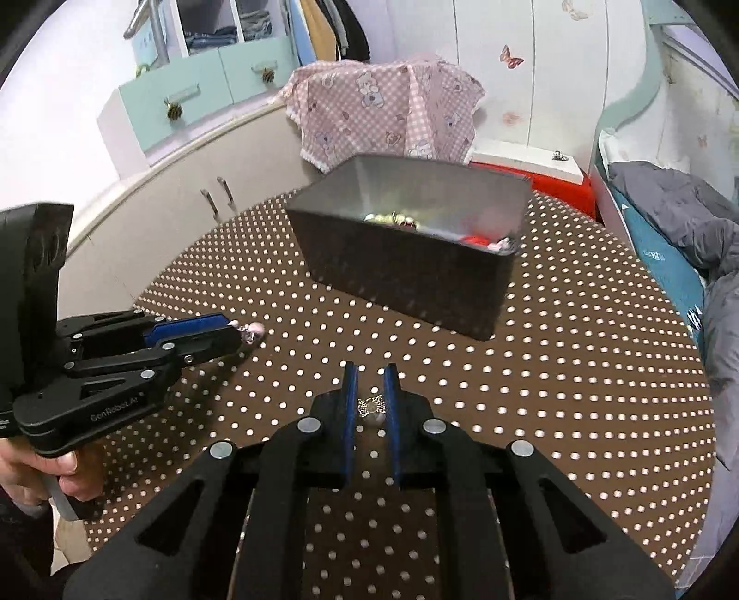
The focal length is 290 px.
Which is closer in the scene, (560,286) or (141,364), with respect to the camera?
(141,364)

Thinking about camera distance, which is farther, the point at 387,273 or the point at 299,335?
the point at 299,335

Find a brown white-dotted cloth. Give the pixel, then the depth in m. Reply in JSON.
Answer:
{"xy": [554, 369], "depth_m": 0.141}

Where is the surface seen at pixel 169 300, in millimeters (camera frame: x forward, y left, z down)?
(236, 199, -1)

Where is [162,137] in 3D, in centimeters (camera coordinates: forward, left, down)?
(56.6, 60.0, -48.0)

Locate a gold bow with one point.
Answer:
(372, 409)

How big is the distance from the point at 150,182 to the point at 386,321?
730 millimetres

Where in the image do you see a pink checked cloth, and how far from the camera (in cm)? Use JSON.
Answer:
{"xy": [384, 111], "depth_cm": 77.1}

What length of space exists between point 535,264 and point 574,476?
0.519 ft

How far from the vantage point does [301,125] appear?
0.887 meters

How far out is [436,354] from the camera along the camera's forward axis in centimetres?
16.3

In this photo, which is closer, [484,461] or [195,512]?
[195,512]

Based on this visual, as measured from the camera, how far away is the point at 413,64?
65.9 cm

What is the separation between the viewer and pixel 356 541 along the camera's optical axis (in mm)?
99

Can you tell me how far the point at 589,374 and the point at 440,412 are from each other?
99mm

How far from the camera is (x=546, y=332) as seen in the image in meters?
0.158

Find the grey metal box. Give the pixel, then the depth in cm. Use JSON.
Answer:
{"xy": [407, 272], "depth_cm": 15.4}

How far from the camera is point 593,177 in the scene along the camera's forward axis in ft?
3.321

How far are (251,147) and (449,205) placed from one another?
2.736 feet

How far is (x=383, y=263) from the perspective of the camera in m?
0.160

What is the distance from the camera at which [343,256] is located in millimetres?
174
